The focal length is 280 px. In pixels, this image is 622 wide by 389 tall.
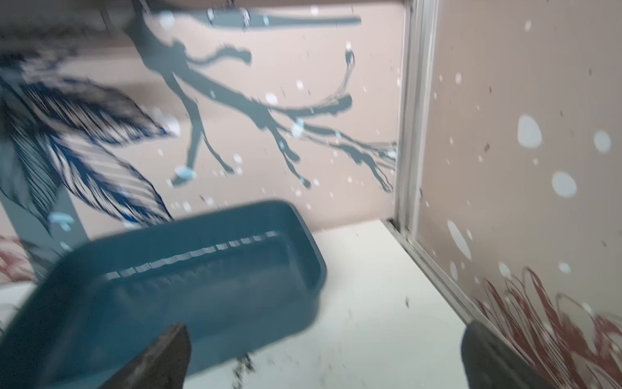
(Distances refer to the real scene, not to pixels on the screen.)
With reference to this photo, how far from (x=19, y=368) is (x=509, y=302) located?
0.563 m

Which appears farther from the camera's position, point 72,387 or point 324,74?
point 324,74

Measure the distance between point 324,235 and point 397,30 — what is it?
1.194ft

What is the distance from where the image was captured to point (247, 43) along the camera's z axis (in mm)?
414

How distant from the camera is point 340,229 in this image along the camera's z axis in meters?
0.555

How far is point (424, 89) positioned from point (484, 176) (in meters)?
0.177

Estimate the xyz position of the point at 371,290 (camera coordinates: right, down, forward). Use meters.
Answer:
(0.092, 0.133, 0.418)

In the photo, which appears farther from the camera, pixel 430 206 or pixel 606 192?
pixel 430 206

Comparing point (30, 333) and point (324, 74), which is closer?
point (30, 333)

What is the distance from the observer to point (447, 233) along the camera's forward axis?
0.470 metres

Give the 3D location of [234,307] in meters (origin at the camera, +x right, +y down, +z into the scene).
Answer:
(-0.106, 0.148, 0.407)

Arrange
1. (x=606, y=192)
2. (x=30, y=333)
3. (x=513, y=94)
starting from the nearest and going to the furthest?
(x=606, y=192), (x=513, y=94), (x=30, y=333)

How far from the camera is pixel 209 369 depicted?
332mm

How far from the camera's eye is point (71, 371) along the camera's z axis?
345 mm

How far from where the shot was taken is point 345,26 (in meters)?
0.427

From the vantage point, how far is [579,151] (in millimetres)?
240

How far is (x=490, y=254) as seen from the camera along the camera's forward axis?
0.379m

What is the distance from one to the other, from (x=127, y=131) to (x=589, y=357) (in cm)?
63.4

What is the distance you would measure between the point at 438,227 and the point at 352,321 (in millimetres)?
235

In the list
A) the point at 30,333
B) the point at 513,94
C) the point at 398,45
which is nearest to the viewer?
the point at 513,94

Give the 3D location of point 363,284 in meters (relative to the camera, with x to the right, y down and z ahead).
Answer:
(0.081, 0.129, 0.430)

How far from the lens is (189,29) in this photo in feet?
1.291

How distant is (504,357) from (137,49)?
49.2 cm
